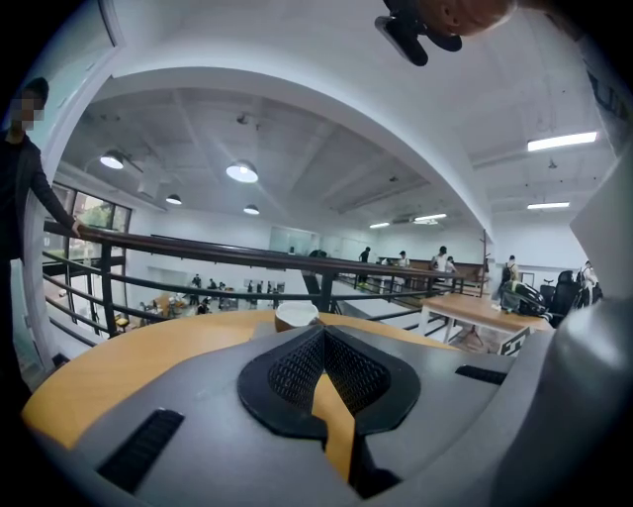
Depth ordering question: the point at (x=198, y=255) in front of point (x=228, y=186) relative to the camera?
Yep
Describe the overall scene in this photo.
A wide fisheye view shows a bright indoor space with white walls, seen from an upper level overlooking a lower floor. A robot gripper reaches over a wooden table beside a railing, with a white cup-like object just beyond it. Several people are scattered around, including one in dark clothes standing at the left.
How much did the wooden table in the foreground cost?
Can't tell from the photo
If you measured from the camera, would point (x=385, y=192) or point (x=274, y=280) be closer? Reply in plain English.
Looks like point (x=385, y=192).
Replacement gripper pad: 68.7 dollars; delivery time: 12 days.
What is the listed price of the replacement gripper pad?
The replacement gripper pad is listed at 68.7 dollars.
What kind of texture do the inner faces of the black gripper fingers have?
A mesh-like, perforated pattern
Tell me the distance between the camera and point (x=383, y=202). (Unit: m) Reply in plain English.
The depth is 4.92 m.
